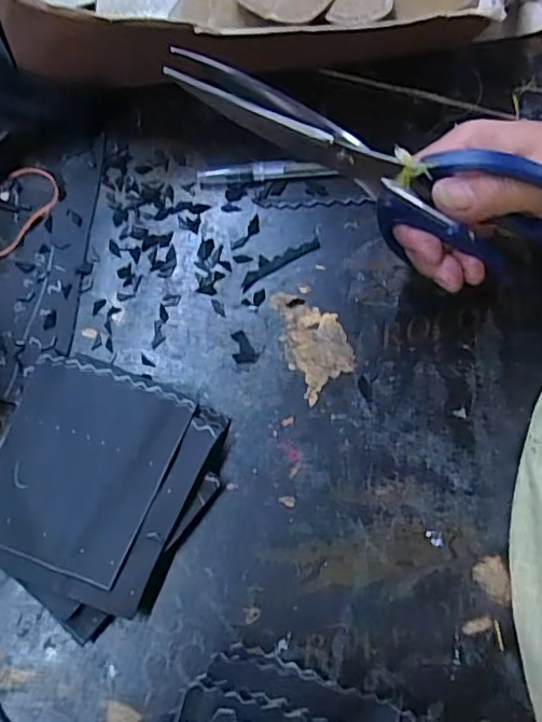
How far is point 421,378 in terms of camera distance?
33.1 centimetres

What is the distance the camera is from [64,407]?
1.051ft

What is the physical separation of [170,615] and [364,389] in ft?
0.502

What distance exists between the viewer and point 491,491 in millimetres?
311

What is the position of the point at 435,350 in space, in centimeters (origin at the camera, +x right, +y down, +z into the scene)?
(9.3, -0.6, 33.5)

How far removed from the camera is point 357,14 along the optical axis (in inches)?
13.89

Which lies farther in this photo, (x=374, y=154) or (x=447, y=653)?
(x=447, y=653)

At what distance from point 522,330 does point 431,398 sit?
0.066 m

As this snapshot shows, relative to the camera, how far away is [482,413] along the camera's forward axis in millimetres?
323

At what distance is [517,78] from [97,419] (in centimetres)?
33.6

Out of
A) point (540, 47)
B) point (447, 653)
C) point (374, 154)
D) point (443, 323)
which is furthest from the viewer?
point (540, 47)

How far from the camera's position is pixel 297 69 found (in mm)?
381

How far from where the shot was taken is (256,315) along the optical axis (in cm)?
34.6

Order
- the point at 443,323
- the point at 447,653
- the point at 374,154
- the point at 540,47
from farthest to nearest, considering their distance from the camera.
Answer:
the point at 540,47
the point at 443,323
the point at 447,653
the point at 374,154

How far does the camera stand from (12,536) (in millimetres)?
304

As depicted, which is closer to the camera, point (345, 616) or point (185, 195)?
point (345, 616)

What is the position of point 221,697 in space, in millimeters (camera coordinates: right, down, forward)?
(-22, 152, 276)

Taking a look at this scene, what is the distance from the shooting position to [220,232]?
0.361m

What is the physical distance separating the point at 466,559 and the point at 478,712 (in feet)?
0.227

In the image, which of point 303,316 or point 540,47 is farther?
point 540,47

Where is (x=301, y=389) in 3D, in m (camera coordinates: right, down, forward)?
(0.017, 0.016, 0.333)

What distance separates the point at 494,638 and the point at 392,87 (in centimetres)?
32.6

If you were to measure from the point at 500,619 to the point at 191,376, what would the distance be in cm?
20.2
